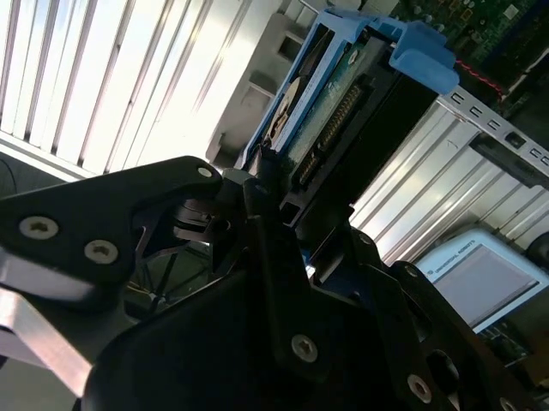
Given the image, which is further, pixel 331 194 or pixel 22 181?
pixel 22 181

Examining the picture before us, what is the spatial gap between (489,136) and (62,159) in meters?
0.567

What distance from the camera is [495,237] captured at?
0.540 meters

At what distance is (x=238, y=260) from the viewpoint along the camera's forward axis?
0.095 m

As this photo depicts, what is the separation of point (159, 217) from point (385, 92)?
0.078 metres

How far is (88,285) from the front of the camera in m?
0.062

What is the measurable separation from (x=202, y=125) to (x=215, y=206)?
0.400 m

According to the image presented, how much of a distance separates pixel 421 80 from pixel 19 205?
4.22 inches

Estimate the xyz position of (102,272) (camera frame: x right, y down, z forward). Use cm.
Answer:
(-3.3, 1.3, 6.5)

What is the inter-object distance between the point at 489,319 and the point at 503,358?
1.678 metres

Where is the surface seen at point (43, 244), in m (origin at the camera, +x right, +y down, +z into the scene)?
(-0.043, 0.008, 0.064)

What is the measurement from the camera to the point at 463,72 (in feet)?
0.922

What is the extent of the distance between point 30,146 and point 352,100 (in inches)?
21.91

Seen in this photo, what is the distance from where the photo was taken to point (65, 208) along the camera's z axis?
2.89 inches

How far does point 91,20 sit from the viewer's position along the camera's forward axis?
41.5 cm

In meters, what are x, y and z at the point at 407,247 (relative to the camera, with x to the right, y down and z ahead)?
(0.235, 0.077, 0.592)

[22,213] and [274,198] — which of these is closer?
[22,213]

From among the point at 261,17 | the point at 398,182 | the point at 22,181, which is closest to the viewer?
the point at 261,17

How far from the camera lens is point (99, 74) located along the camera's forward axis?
0.451 metres

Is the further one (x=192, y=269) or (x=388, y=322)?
(x=192, y=269)

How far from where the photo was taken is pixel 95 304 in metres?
0.065

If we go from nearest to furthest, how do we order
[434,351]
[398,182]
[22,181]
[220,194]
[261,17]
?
[434,351]
[220,194]
[261,17]
[398,182]
[22,181]

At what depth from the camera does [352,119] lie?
0.366 ft
